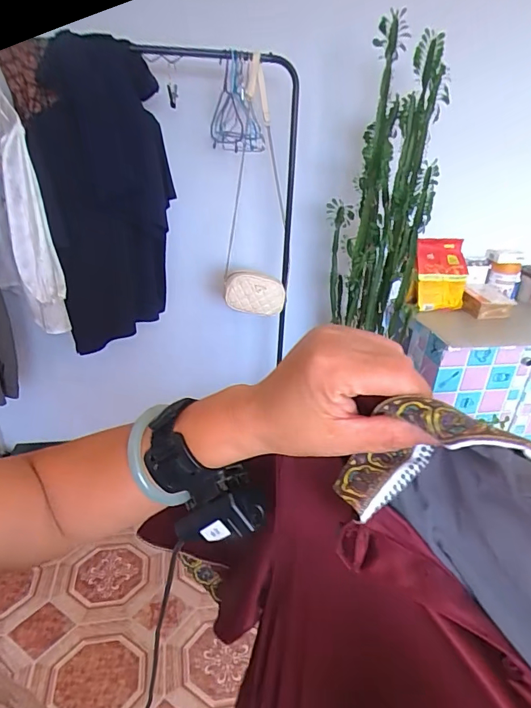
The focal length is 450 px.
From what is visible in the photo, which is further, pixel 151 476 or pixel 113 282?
pixel 113 282

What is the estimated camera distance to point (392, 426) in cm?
22.6

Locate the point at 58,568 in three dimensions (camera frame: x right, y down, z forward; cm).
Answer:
(-68.0, 70.6, 146.2)

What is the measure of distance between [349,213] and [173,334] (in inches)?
30.38

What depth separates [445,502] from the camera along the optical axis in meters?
0.243

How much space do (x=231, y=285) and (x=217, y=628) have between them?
1.076 metres

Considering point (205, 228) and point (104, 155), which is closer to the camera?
point (104, 155)

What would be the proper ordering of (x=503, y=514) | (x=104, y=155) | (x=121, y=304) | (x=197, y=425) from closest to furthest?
(x=503, y=514)
(x=197, y=425)
(x=104, y=155)
(x=121, y=304)

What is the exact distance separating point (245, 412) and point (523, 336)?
60.59 inches

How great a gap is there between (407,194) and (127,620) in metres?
1.483

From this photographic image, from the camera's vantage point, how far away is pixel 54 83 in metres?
1.094

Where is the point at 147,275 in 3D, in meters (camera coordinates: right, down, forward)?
(-0.376, -0.250, 1.429)

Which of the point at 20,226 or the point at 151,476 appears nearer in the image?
the point at 151,476

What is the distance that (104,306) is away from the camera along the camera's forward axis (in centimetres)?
153.0

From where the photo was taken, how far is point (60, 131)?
3.820 ft

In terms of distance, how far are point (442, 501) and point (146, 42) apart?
4.109ft

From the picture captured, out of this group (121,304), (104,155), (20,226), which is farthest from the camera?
(121,304)

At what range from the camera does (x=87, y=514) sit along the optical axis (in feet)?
1.036

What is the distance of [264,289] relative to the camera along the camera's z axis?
135.3 cm

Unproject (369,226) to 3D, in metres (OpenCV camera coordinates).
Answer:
(0.293, -0.360, 1.270)

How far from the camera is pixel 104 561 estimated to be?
4.910ft

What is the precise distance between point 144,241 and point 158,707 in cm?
127.1

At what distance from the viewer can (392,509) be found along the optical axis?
246mm
